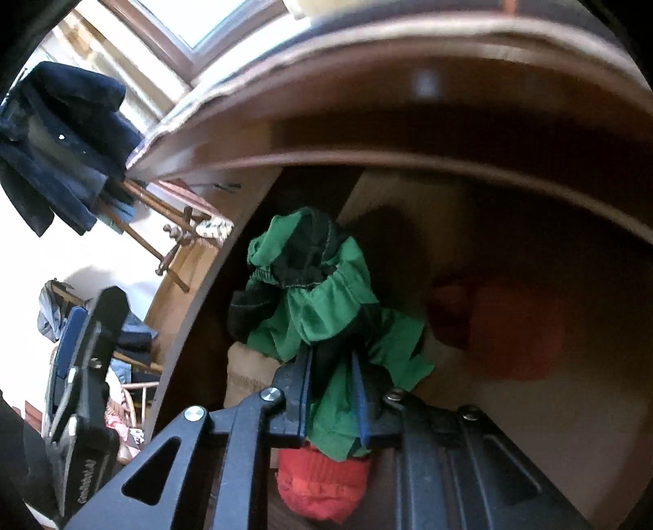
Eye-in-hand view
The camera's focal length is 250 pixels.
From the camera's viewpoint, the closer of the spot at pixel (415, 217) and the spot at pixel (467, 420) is the spot at pixel (467, 420).
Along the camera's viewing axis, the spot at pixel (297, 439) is 0.063 meters out.
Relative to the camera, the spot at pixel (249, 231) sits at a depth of 0.142 meters.
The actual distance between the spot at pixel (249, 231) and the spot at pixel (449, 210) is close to 0.146 meters.
